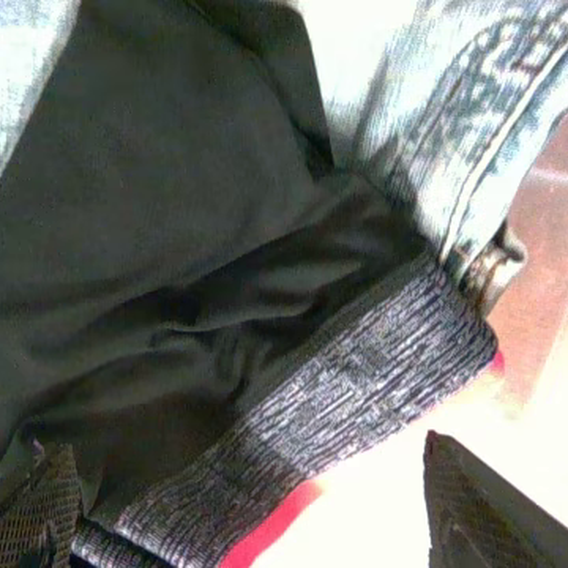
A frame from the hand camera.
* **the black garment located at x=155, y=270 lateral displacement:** Left 3.1 centimeters.
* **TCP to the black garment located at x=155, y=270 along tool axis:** 12.2 centimeters.
